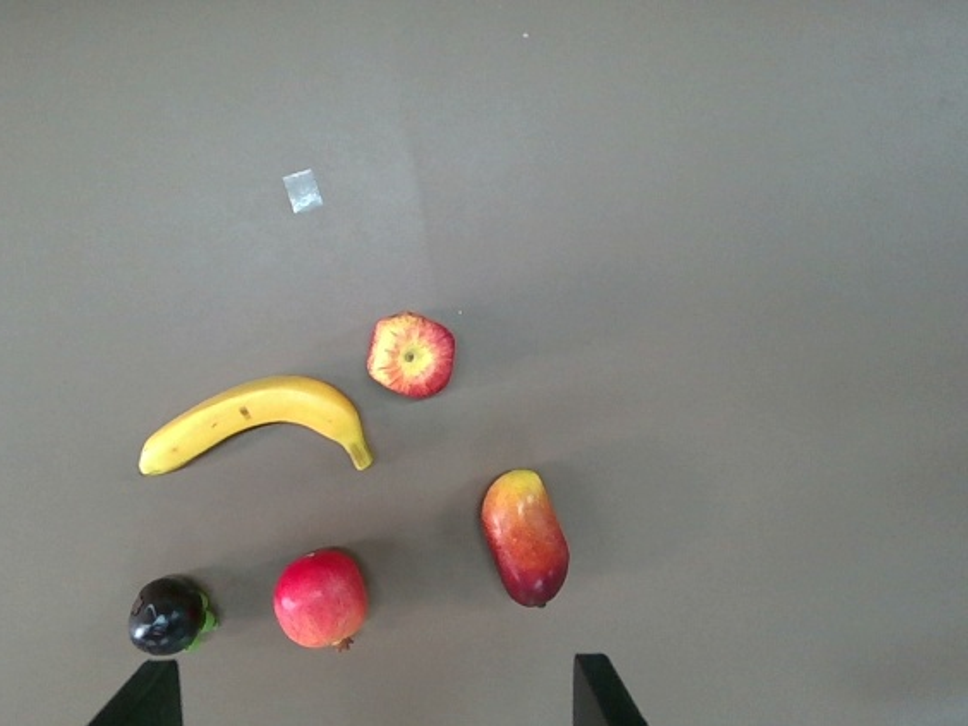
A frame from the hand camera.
* **distance, fingertips to the apple at (412, 347):** 357 millimeters
* **lens-to-banana distance:** 529 millimeters
* **the banana L-R distance from jaws:** 102 millimeters to the left
* **Image up/down needed from the gripper's centerline for the banana:** up
